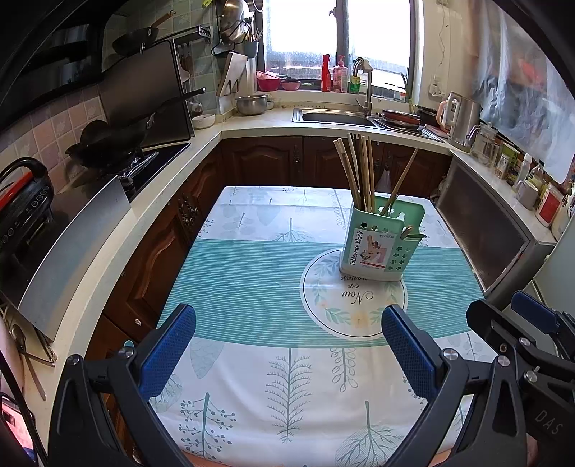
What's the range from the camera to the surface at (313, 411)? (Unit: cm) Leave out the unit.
23.0

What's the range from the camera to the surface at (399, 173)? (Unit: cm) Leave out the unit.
90.2

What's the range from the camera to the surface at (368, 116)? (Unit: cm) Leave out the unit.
105.5

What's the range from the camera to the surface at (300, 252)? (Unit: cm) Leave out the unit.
44.3

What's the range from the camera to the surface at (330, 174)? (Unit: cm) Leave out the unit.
94.0

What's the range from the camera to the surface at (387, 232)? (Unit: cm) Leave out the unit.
31.2

